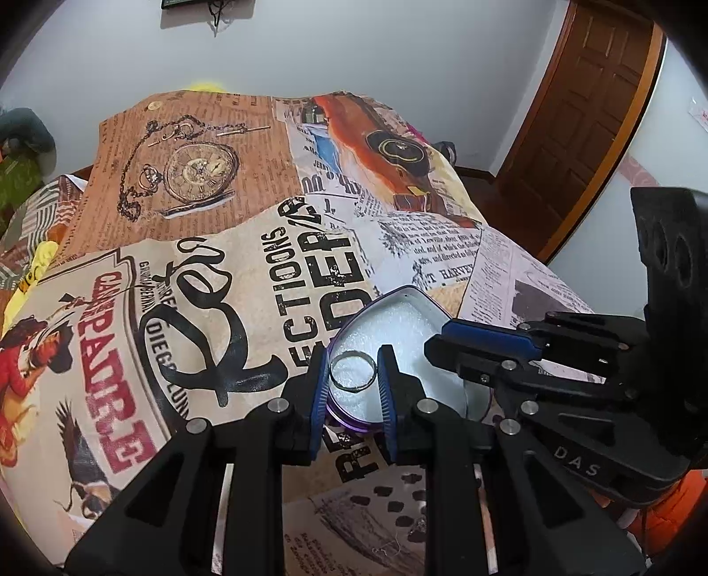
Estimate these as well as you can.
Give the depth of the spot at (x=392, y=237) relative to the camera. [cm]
Around 24.4 centimeters
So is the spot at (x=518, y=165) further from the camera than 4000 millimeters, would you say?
No
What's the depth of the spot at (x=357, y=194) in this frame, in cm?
Around 37.9 centimeters
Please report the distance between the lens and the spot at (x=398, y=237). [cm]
Around 24.6 centimeters
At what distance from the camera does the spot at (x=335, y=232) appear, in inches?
Around 8.9 inches
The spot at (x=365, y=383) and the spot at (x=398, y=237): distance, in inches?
Around 5.8 inches
